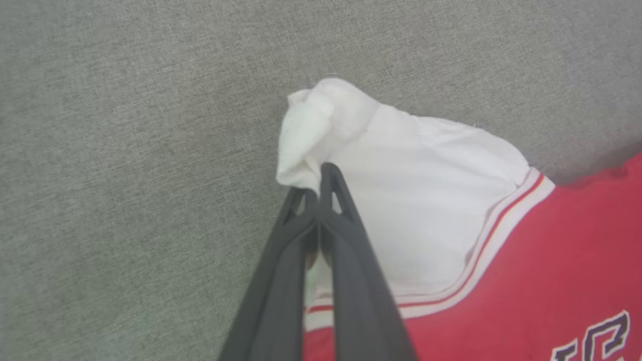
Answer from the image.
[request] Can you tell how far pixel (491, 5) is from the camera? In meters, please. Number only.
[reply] 0.198
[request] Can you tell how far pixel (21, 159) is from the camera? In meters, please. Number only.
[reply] 0.151
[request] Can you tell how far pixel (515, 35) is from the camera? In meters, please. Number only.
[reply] 0.198
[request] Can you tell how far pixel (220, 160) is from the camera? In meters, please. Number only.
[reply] 0.163
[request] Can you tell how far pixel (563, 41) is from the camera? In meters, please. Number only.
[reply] 0.205
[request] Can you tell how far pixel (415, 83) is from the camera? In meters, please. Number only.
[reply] 0.182
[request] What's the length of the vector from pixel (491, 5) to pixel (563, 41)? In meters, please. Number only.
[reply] 0.062
